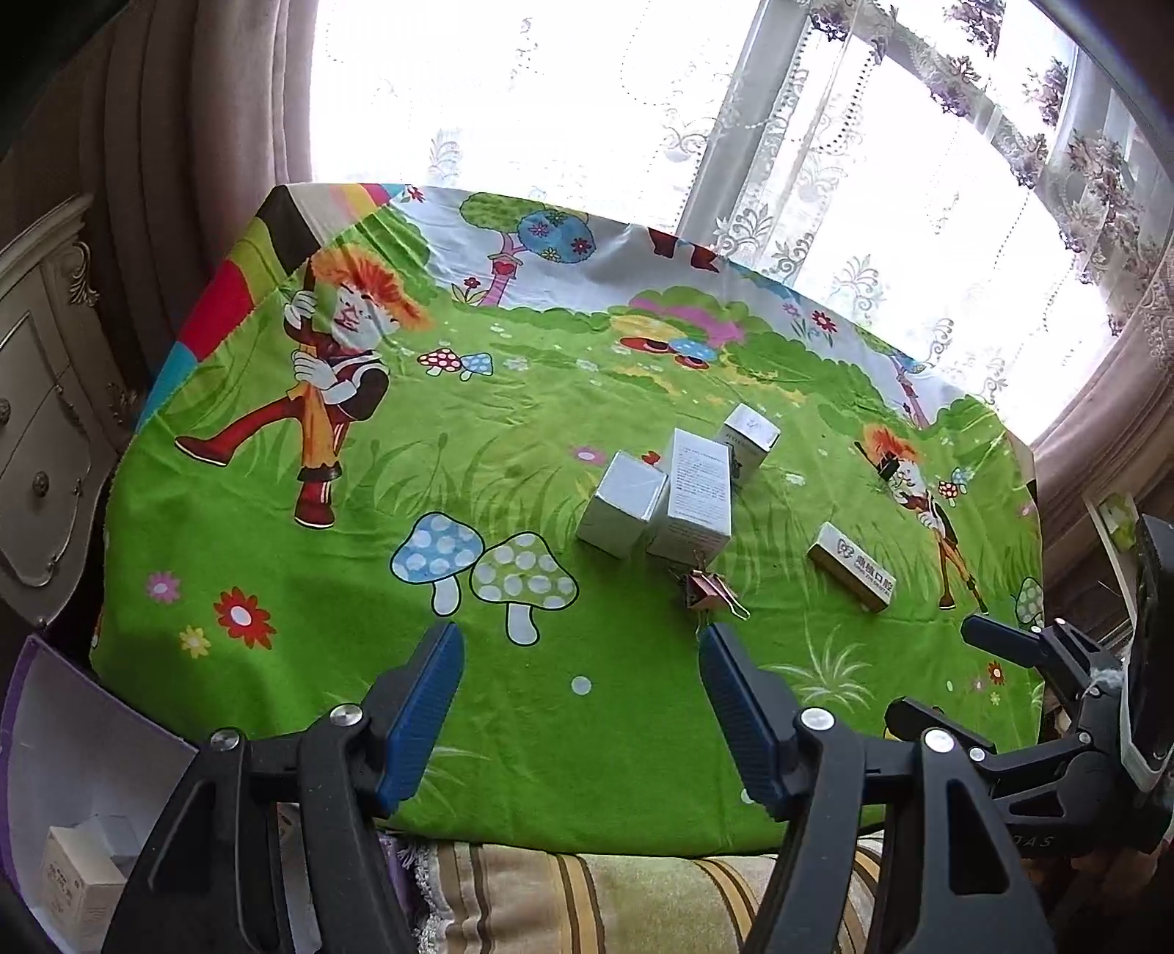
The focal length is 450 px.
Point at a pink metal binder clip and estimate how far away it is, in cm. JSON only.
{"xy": [703, 591], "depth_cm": 23.7}
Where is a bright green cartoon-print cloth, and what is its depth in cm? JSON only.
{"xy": [279, 558], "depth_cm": 21.0}
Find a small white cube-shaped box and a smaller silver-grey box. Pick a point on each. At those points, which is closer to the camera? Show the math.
Small white cube-shaped box: at (748, 436), depth ≈ 30.9 cm
Smaller silver-grey box: at (622, 501), depth ≈ 24.3 cm
Depths: 24.3 < 30.9
Closer: smaller silver-grey box
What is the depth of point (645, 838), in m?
0.17
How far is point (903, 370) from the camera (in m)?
0.56
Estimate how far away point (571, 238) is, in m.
0.50
